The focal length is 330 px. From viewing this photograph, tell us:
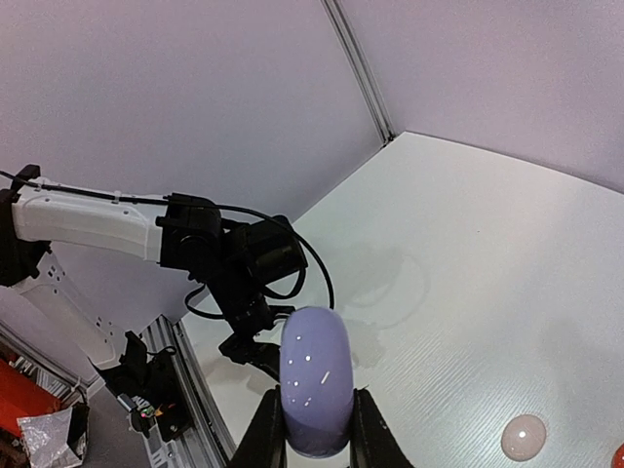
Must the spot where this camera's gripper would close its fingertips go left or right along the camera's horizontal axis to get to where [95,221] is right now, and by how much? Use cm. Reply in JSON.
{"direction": "left", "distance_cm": 22.7}

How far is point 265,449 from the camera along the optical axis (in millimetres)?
62

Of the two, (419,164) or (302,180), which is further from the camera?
(302,180)

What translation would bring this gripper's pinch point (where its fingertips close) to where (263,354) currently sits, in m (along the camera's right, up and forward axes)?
(-0.063, -0.097, 0.298)

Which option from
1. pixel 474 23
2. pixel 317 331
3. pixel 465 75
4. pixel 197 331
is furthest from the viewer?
pixel 197 331

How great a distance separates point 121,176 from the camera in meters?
0.555

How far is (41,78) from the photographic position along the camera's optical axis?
15.84 inches

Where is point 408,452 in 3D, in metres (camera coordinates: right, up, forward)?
(0.107, -0.249, 0.311)

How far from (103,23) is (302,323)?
0.635 meters

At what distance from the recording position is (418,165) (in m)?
0.679

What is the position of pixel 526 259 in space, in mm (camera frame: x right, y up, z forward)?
(306, -38, 412)

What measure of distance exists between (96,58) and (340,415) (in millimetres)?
646

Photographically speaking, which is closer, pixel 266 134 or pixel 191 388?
pixel 191 388

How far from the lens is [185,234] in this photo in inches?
12.76

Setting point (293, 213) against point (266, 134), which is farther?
point (293, 213)

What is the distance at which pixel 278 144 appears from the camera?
0.710 metres

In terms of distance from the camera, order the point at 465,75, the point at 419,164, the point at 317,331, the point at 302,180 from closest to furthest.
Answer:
the point at 317,331 → the point at 465,75 → the point at 419,164 → the point at 302,180

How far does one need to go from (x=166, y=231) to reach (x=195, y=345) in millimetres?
355

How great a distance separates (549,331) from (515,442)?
5.60 inches

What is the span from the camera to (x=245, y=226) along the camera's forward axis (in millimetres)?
387

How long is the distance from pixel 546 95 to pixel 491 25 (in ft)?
0.467

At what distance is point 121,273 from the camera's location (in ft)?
2.029

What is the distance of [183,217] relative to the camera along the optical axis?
33.2cm

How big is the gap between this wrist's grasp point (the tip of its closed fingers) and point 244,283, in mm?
301

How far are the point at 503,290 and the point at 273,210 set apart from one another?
1.719 feet

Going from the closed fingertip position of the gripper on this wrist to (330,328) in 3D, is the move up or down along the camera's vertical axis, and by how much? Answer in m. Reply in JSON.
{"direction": "up", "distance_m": 0.026}

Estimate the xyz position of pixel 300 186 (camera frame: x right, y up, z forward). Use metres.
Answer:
(-0.030, 0.110, 0.780)
